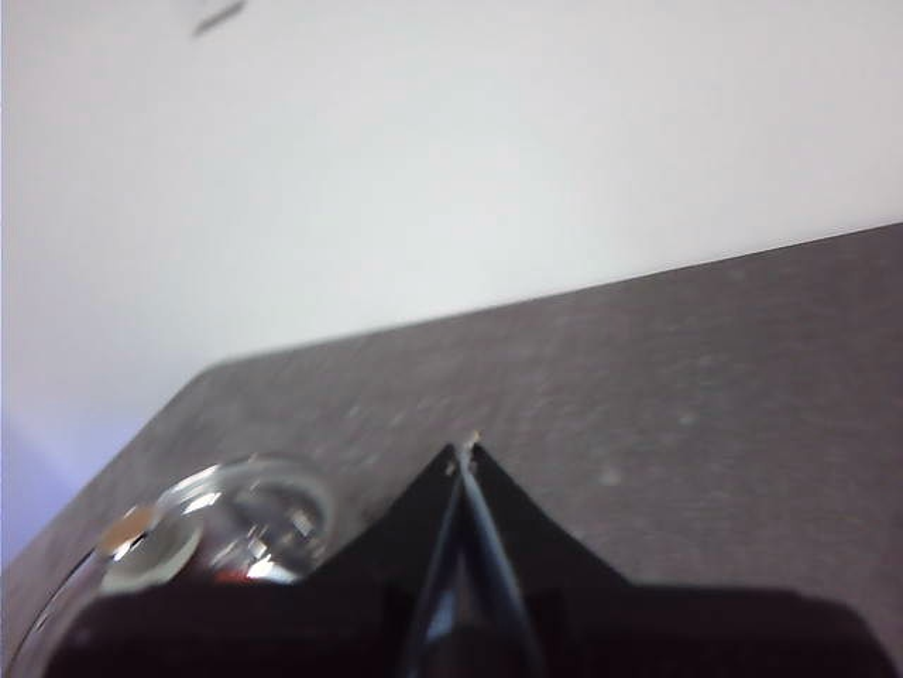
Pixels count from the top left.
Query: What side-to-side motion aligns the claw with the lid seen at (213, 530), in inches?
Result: 7.7 in left, approximately.
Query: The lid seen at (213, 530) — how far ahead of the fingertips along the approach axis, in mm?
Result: Something like 301 mm.
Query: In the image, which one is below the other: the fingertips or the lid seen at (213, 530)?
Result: In the image, the lid seen at (213, 530) is below the fingertips.
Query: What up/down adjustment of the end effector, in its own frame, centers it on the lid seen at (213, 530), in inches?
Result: The gripper should go 10.0 in down.
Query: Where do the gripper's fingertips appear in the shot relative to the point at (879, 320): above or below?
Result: In the shot, the gripper's fingertips are below the point at (879, 320).
